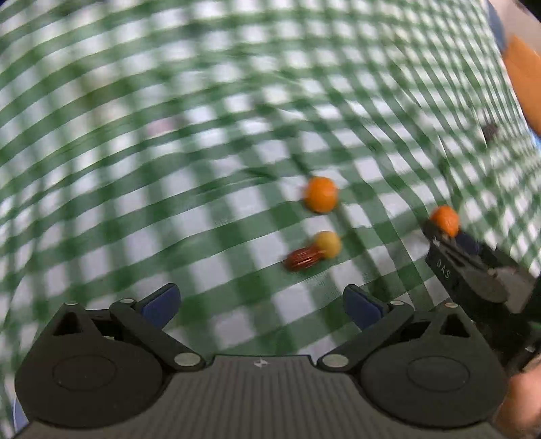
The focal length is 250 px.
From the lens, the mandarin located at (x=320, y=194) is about 0.257 meters away.
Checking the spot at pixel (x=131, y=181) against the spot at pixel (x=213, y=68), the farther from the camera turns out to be the spot at pixel (x=213, y=68).
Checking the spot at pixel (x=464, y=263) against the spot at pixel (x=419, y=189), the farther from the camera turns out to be the spot at pixel (x=419, y=189).
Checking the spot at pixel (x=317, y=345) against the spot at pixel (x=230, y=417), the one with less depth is the spot at pixel (x=230, y=417).
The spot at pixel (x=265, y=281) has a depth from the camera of 0.229 meters.
